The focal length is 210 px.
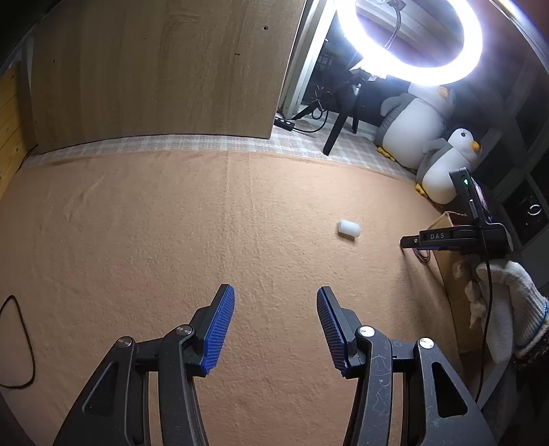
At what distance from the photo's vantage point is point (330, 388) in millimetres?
169

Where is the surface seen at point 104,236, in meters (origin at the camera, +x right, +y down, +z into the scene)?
(-0.207, 0.003, 0.194)

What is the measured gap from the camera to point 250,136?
0.36 metres

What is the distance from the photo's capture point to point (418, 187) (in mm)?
416

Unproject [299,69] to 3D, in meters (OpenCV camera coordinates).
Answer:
(0.048, -0.334, 0.334)

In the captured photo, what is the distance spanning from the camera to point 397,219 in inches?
13.20

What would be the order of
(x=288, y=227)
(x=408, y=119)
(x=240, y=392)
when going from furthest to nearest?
(x=408, y=119), (x=288, y=227), (x=240, y=392)

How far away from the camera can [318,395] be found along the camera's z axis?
164mm

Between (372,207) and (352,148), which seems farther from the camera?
(352,148)

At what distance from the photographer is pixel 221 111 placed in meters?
0.31

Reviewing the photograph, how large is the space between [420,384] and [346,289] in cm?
19.6

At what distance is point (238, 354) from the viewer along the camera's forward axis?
0.17m

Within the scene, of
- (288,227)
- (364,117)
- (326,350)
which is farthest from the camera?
(364,117)

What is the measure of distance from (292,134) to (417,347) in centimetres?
42.1

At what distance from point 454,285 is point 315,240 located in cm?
26.9

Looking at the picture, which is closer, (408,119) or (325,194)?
(325,194)

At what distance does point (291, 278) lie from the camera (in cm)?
22.9

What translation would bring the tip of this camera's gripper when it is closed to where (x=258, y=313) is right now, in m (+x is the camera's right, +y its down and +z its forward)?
(-0.017, 0.044, 0.069)

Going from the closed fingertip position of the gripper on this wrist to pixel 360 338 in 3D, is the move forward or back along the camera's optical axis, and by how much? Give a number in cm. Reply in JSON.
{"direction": "back", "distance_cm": 5.8}

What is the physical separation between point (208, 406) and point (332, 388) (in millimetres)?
124

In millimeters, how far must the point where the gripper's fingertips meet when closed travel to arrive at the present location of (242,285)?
90

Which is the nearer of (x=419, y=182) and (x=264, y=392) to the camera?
(x=264, y=392)

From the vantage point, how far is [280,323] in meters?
0.20

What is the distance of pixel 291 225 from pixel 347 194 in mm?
129

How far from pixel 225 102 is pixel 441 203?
1.725 feet

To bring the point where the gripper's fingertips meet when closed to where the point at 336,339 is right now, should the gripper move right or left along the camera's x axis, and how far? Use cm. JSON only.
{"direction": "right", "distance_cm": 2.5}

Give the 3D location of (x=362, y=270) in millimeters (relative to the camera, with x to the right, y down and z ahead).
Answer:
(113, 48, 258)
